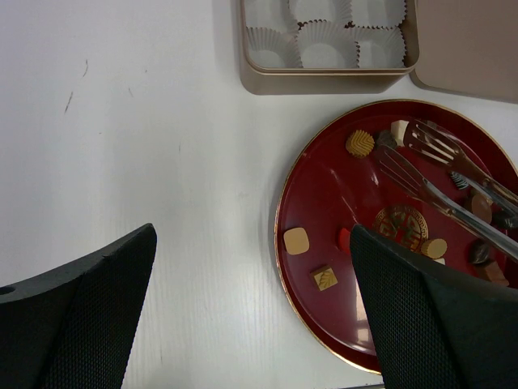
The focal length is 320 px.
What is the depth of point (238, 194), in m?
0.350
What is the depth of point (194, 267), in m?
0.339
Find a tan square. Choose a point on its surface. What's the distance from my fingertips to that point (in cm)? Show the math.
Where the fingertips would meet: pixel (252, 235), depth ≈ 14.9 cm
Tan square: pixel (295, 237), depth ≈ 34.0 cm
Forward = object depth - fingertip depth = 34.0 - 14.9 = 19.1 cm
Right of the fingertips ≈ 4.2 cm
Down from the fingertips ≈ 2.5 cm
Distance = √(forward² + right² + down²) = √(19.1² + 4.2² + 2.5²) = 19.7 cm
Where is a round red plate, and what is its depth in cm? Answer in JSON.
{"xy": [335, 190], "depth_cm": 35.8}
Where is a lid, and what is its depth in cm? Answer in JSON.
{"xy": [468, 57], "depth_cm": 39.1}
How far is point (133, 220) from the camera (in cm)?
33.5
